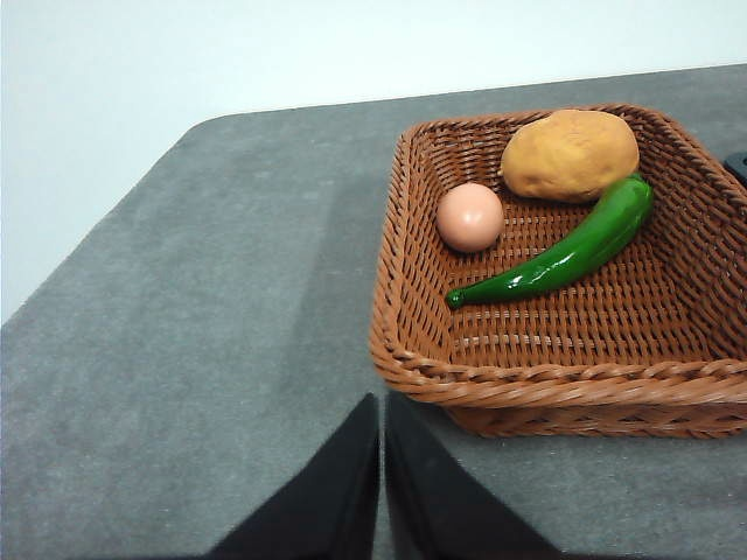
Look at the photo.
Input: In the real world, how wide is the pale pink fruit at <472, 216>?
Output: 42 mm.
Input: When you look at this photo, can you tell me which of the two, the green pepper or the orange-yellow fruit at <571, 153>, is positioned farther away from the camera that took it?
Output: The orange-yellow fruit.
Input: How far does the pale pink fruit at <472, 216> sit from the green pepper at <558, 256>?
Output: 58 mm.
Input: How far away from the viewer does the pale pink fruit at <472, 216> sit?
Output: 330 mm.
